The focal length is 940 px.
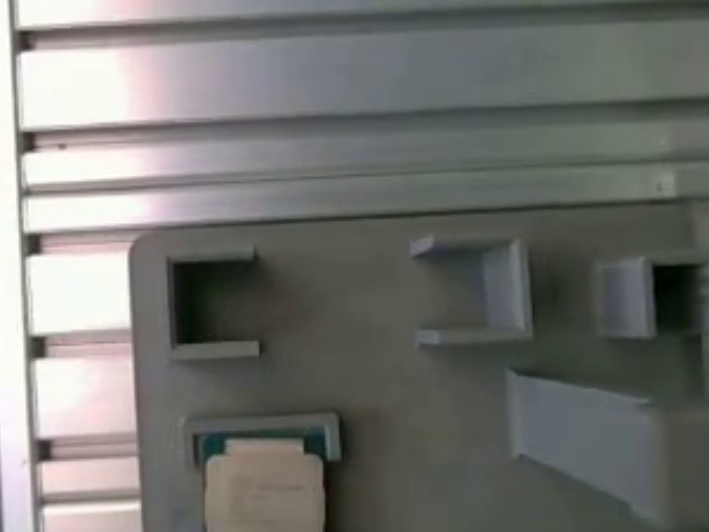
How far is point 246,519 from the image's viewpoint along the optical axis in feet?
1.097

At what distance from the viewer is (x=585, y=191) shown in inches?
14.89

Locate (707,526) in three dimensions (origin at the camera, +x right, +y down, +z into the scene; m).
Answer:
(0.082, 0.061, 0.225)

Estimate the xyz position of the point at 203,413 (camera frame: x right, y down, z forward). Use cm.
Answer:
(-5.7, 5.6, 35.0)

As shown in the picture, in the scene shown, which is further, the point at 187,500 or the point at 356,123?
the point at 356,123

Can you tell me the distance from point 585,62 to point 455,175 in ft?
0.225

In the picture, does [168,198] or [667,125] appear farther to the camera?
[667,125]

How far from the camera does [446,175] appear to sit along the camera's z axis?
14.67 inches

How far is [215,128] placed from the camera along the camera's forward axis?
0.364 meters

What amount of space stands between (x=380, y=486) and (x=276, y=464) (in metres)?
0.044

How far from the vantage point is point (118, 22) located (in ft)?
1.181

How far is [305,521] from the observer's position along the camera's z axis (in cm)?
33.7

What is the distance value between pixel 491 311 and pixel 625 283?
0.159 ft

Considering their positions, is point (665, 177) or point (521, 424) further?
point (665, 177)

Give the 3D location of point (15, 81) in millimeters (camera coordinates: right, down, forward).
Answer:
(-133, -73, 355)

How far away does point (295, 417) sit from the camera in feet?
1.124

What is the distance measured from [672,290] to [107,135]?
221 millimetres

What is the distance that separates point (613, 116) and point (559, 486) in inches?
5.75

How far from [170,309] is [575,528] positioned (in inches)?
6.99

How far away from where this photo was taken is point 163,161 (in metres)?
0.360

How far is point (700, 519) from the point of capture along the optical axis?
0.225m
